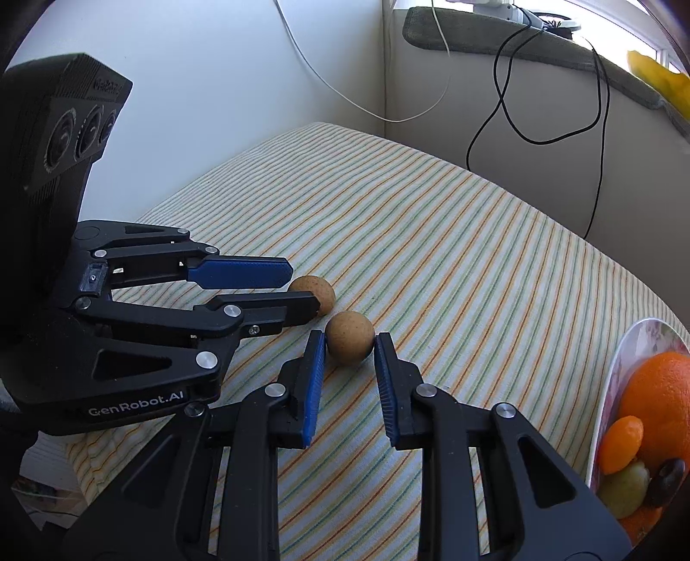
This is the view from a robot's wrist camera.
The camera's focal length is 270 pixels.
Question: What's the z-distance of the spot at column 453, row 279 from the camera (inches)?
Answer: around 6.0 inches

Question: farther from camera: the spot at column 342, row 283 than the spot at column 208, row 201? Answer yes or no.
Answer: no

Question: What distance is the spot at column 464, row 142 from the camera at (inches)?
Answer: around 14.6 inches

